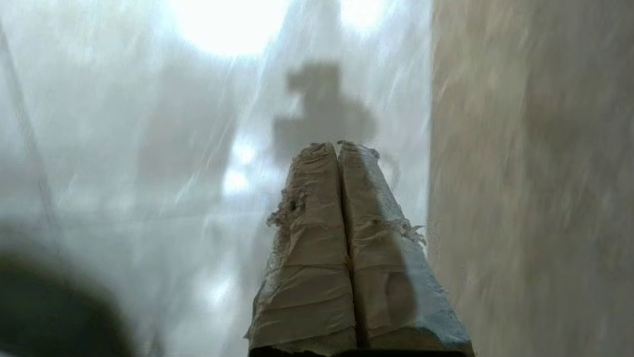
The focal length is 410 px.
Input: What's the depth of point <207, 162> in this frame?
Output: Roughly 21.8 inches
Input: What's the depth of point <600, 170> in this frame?
Output: Roughly 10.9 inches
Input: What's the depth of point <75, 127> in this frame?
Output: Roughly 20.4 inches
Input: What's the depth of point <249, 203> in this frame?
Output: Roughly 22.7 inches
Input: What's the depth of point <468, 289> in this frame?
Output: Roughly 20.0 inches
Input: What's the depth of point <19, 156> in this frame?
Output: Roughly 20.5 inches
Input: what is distance of point <218, 270> to the camera
Output: Roughly 23.7 inches
Input: For the log: distance between point <19, 156> and point <75, 127>?
Output: Roughly 3.4 inches
